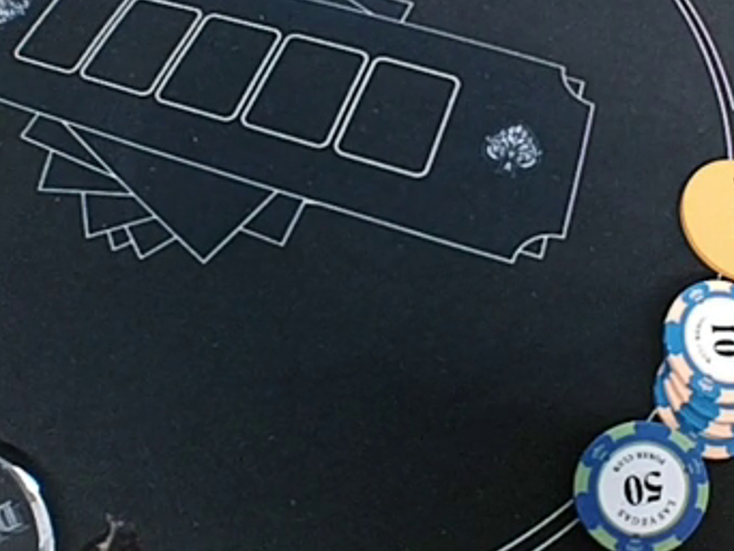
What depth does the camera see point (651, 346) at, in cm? 21.6 centimetres.
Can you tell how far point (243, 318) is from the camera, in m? 0.221 metres.
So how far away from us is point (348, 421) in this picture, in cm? 20.8 centimetres.
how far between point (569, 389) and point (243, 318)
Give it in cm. 10.0 centimetres.
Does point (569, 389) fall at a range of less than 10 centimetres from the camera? No.
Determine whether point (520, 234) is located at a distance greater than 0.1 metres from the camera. Yes.
